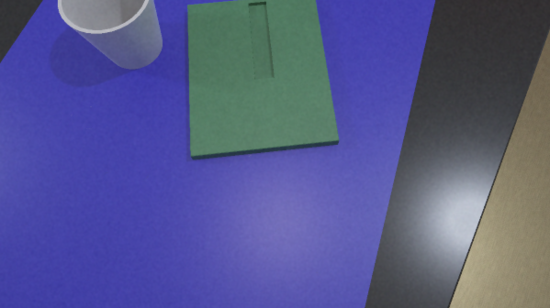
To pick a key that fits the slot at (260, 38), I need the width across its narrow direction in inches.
approx. 0.7in
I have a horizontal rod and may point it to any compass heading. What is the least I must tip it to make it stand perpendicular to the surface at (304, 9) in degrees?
approx. 90°
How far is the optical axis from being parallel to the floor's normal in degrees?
approx. 18°
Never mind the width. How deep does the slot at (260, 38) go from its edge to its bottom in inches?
approx. 0.2in
